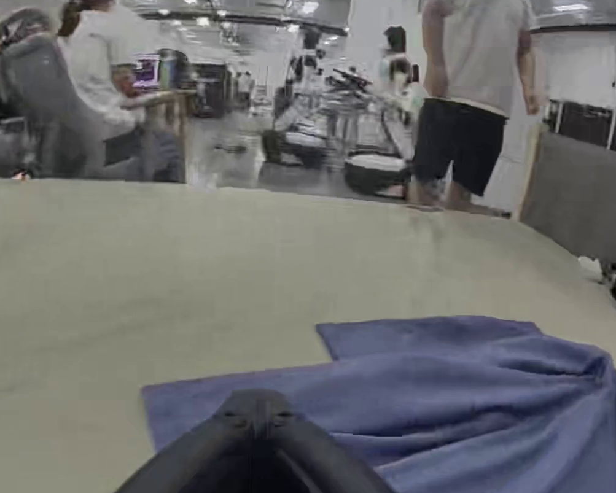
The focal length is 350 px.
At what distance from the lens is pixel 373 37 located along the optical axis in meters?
5.212

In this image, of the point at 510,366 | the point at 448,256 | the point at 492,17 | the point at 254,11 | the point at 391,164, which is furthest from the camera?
the point at 254,11

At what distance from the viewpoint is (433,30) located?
126.5 cm

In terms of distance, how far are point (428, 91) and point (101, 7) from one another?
4.782 feet

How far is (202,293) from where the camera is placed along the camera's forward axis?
46.6 cm

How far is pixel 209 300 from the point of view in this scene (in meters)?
0.454

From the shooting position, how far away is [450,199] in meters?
1.600

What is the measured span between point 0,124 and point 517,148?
12.768ft

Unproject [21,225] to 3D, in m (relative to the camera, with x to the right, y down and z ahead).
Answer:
(-0.578, -0.043, 0.549)

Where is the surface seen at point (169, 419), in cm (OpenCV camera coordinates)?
(-11.7, 15.4, 26.7)

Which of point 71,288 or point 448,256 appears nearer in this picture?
point 71,288

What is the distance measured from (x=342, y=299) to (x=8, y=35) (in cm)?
122.9

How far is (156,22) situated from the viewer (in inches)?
238.11

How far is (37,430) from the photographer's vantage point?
212 millimetres

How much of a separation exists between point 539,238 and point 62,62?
1630 millimetres

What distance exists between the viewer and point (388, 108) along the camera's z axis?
289.6cm

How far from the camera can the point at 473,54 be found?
1237 mm

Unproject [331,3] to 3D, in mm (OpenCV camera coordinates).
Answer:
(668, -5042, 6207)

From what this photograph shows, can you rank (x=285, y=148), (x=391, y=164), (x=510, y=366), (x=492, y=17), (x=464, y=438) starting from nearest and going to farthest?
(x=464, y=438), (x=510, y=366), (x=492, y=17), (x=391, y=164), (x=285, y=148)

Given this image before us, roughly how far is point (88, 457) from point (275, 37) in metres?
7.802

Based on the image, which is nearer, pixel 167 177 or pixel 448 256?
pixel 448 256

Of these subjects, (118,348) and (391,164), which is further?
(391,164)

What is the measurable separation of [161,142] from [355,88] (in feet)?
6.643
